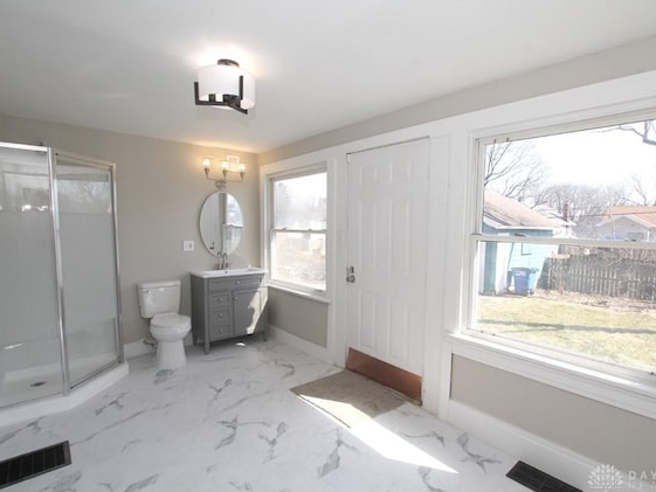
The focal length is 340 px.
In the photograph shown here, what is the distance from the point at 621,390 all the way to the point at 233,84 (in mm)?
2481

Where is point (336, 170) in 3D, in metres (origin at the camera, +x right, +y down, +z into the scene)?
(0.08, -0.71, 3.18)

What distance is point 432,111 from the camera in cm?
239

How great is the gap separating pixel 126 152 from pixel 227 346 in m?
2.27

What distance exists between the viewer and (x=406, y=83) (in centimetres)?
214

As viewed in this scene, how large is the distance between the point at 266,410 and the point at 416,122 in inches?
94.8

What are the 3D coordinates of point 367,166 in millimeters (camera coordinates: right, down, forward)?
(346, -679, 2893)

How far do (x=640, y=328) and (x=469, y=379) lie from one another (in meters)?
0.99

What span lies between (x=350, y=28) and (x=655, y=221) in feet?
5.68

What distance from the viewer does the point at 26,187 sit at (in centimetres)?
259

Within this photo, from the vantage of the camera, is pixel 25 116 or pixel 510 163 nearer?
pixel 510 163

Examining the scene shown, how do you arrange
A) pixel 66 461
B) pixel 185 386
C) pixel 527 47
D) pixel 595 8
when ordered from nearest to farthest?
pixel 595 8 < pixel 527 47 < pixel 66 461 < pixel 185 386

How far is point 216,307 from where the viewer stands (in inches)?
144

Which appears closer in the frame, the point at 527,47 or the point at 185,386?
the point at 527,47

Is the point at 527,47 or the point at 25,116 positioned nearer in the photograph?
the point at 527,47

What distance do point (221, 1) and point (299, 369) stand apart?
285 cm

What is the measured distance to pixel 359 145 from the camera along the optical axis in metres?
2.94

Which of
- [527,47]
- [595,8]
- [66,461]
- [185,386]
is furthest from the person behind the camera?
[185,386]

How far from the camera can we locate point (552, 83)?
5.95 feet

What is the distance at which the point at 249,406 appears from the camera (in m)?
2.60

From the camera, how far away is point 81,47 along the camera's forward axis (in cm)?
180

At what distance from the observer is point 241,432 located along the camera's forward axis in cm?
227

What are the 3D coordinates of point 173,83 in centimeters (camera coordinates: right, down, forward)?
(-98, -104, 222)
